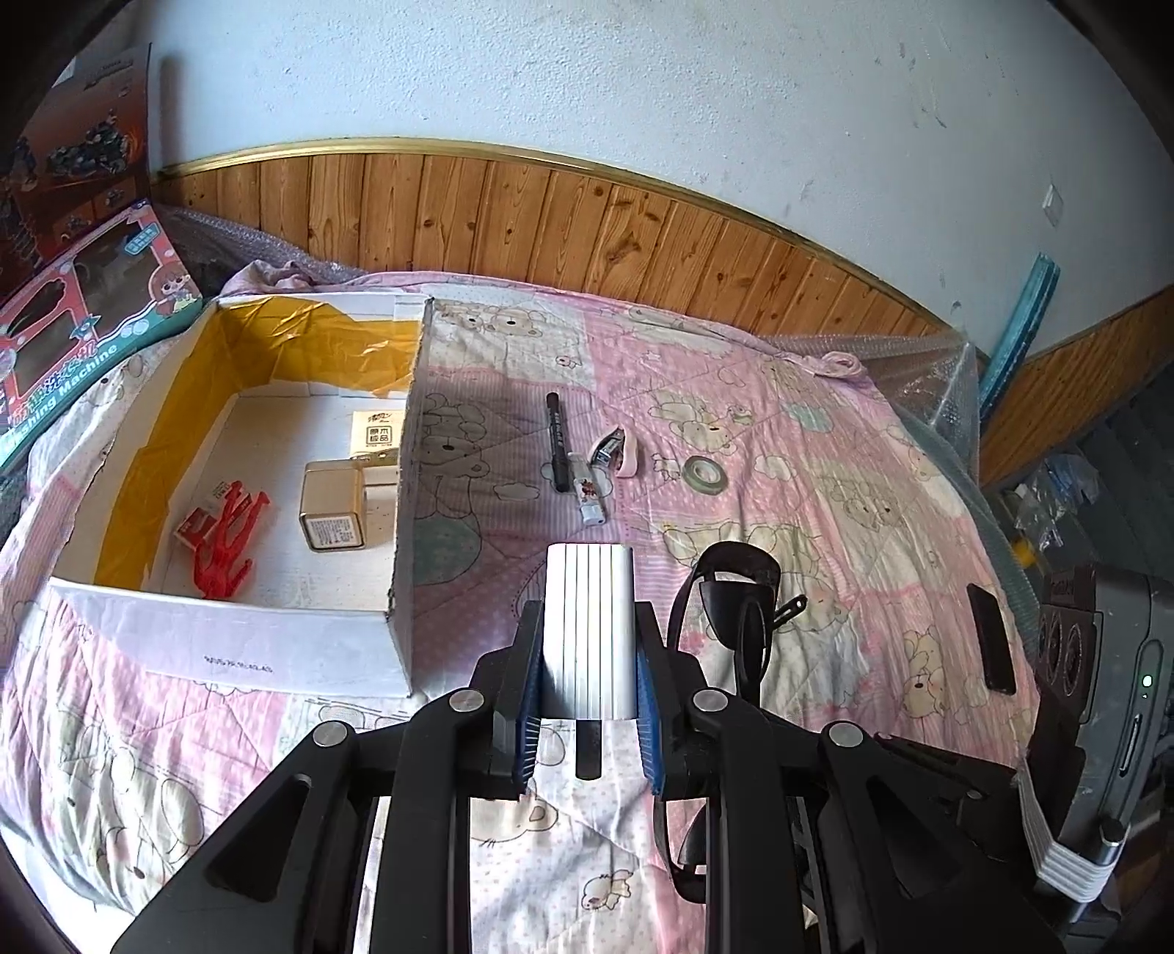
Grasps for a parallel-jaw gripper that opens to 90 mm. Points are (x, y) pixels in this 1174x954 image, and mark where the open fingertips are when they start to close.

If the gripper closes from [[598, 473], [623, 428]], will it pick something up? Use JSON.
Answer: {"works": true}

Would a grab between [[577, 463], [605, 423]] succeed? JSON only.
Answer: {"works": false, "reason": "slips"}

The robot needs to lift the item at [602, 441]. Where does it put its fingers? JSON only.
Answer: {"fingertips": [[580, 438], [649, 466]]}

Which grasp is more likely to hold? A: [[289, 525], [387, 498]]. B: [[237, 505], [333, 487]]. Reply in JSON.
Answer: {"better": "A", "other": "finger_hits_object"}

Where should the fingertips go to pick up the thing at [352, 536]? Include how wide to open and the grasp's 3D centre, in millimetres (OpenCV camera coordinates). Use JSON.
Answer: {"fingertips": [[296, 514], [380, 509]], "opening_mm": 69, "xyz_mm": [-190, 11, 307]}

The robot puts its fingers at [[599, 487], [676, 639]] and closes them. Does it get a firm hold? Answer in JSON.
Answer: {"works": false, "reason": "finger_hits_object"}

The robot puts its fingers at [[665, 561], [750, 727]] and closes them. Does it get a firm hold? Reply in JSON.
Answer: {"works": true}

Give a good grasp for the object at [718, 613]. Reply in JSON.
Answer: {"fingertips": [[649, 605], [776, 654]]}

